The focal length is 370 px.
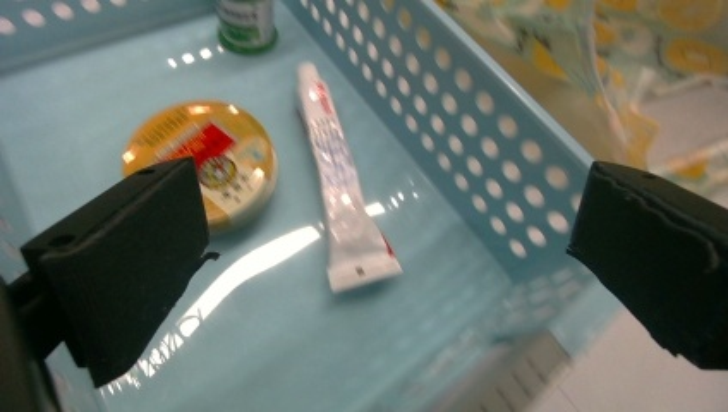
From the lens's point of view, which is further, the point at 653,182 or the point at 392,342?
the point at 392,342

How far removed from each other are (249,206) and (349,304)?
0.07 metres

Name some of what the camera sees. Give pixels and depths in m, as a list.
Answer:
- small green-labelled jar (244, 23): 0.225 m
- round yellow tin (206, 158): 0.180 m
- white tube (339, 191): 0.191 m

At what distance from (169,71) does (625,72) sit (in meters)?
0.34

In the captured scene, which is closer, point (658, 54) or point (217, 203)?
point (217, 203)

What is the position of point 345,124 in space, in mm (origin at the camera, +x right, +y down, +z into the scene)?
(-11, -51, 232)

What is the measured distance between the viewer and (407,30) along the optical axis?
18.3 centimetres

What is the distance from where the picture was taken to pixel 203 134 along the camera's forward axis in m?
0.18

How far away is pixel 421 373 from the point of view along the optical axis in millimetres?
169

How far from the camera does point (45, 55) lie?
22.2 cm

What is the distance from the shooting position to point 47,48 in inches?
8.73

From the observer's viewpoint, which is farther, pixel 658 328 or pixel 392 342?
pixel 392 342

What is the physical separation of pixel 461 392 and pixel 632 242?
0.06m

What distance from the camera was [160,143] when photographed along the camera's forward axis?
179 millimetres

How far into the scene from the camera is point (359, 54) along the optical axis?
0.735ft

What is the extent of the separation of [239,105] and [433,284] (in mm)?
155

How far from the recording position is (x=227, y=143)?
7.29 inches

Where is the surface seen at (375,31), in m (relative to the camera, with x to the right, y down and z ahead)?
(0.006, -0.096, 0.203)
